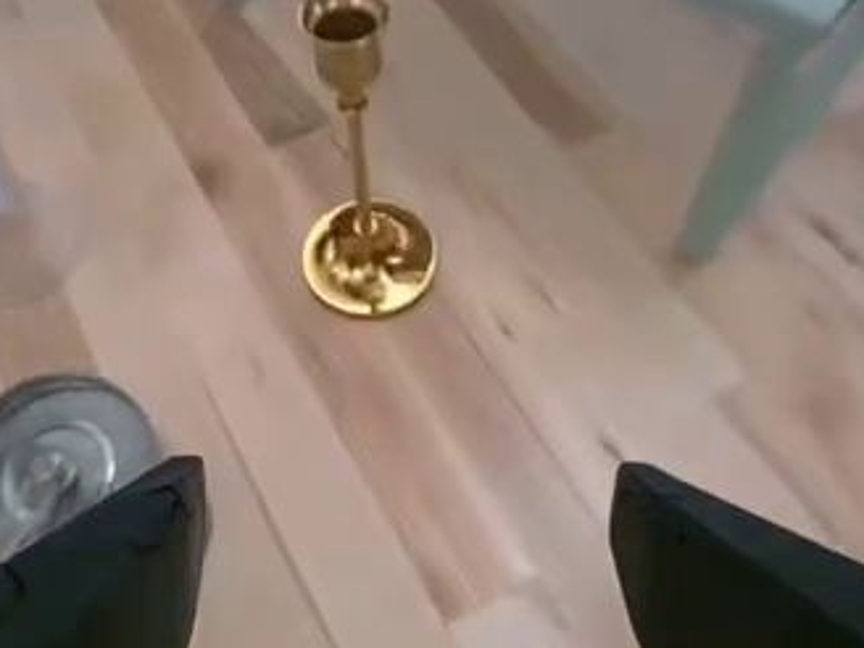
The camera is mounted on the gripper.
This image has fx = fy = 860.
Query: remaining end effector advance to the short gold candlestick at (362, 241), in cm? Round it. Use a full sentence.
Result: Depth-wise, along the approach, the short gold candlestick at (362, 241) lies in front of the fingers by 32 cm.
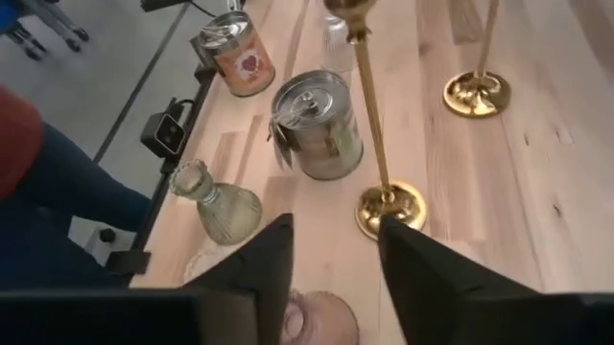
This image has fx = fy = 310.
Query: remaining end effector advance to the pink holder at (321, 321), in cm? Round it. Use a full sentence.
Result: Depth-wise, along the approach, the pink holder at (321, 321) lies in front of the fingers by 10 cm.
